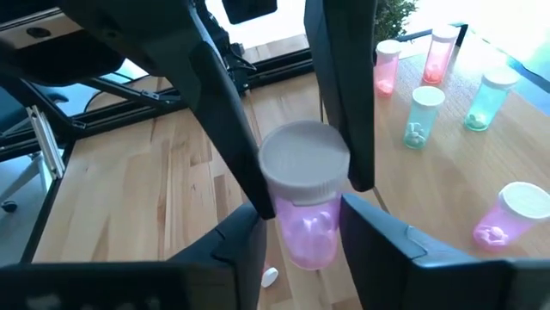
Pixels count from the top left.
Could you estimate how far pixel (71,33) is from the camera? Approx. 9.7 centimeters.
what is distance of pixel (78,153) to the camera Approx. 59.6 centimeters.
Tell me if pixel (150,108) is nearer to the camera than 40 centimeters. No.
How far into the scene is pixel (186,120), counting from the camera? Approx. 60.5 centimeters.
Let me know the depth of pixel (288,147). Approx. 8.6 centimeters.
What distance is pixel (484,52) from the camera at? Approx. 36.4 centimeters.
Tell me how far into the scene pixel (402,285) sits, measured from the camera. Approx. 6.1 centimeters.
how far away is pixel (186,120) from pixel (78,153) Approx. 24.4 centimeters.
